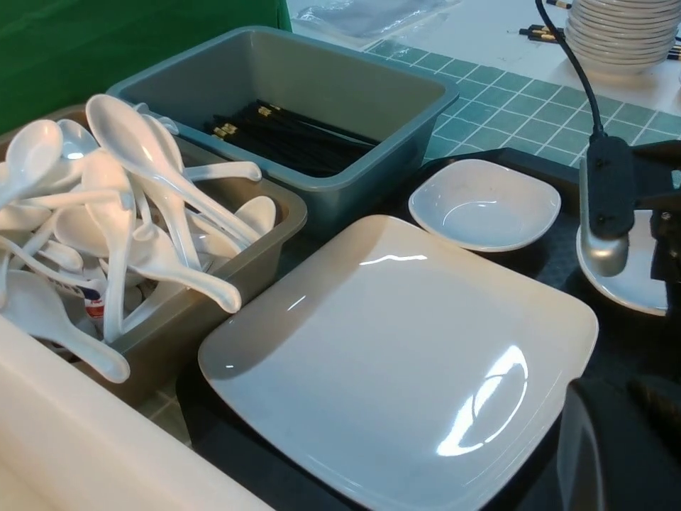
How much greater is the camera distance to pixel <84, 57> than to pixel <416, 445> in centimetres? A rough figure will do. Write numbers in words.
twenty-two centimetres
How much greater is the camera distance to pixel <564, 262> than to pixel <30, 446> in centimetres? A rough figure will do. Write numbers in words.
twenty centimetres
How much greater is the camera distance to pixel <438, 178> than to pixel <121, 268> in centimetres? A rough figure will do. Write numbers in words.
sixteen centimetres
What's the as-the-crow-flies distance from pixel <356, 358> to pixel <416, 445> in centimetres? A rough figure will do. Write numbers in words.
nine centimetres
